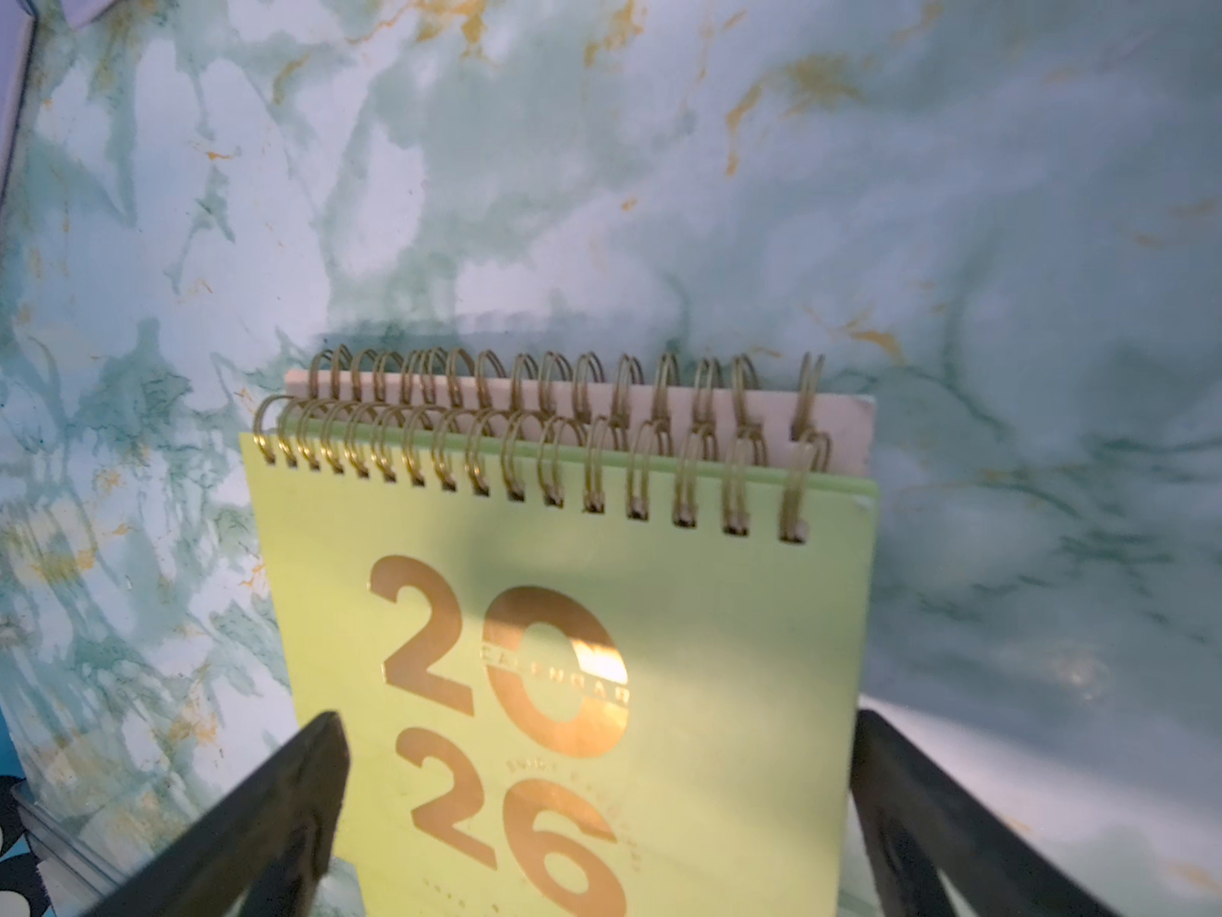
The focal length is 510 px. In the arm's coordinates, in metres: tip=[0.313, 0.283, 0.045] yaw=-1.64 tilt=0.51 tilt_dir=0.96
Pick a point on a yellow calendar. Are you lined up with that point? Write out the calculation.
Yellow calendar: pixel (571, 600)
Spot straight below the gripper: (605, 707)
Offset right in the picture ≈ -0.007 m
Offset up in the picture ≈ 0.022 m
Picture right, in the arm's axes = (cos(yaw), sin(yaw)) = (cos(-1.64), sin(-1.64)) = (-0.069, -0.998)
Picture up, in the arm's axes = (-sin(yaw), cos(yaw)) = (0.998, -0.069)
Move = offset right × picture right + offset up × picture up = -0.007 × (-0.069, -0.998) + 0.022 × (0.998, -0.069) = (0.022, 0.005) m
New position = tip + move = (0.313, 0.283) + (0.022, 0.005) = (0.335, 0.288) m
Length of the move = √(0.022² + 0.005²) = 0.023 m
Lined up (within 0.02 m)? 0.023 ≥ 0.02, so no
